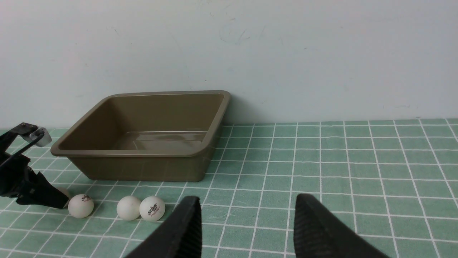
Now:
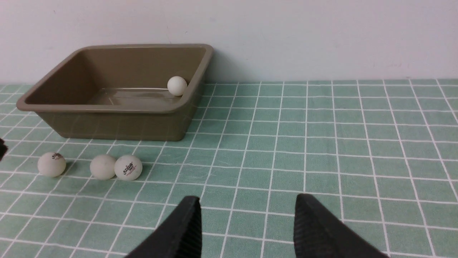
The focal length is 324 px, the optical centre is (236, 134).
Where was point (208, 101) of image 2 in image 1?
[225, 142]
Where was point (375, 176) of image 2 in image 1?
[389, 215]
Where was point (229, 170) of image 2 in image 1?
[248, 210]
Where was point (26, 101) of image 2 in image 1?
[59, 146]
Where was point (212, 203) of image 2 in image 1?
[231, 243]
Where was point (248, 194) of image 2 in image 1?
[266, 234]
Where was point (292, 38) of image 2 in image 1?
[304, 83]
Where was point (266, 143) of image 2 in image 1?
[282, 183]
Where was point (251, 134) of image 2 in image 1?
[267, 174]
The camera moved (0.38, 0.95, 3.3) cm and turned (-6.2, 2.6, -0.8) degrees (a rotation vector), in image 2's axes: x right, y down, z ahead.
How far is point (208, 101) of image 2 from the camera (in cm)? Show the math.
In image 1: (225, 142)
Lens distortion: small
Corrected for the turn = (225, 142) rotated by (6.2, -2.6, 0.8) degrees = (210, 107)
Parallax in y = 107 - 101 = 6 px, too small to triangulate
Depth by eye: about 66.1 cm
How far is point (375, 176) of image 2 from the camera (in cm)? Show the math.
In image 1: (389, 215)
Lens distortion: small
Corrected for the turn = (389, 215) rotated by (6.2, -2.6, 0.8) degrees = (368, 179)
Parallax in x = 368 - 375 = -7 px, too small to triangulate
Depth by eye: about 46.1 cm
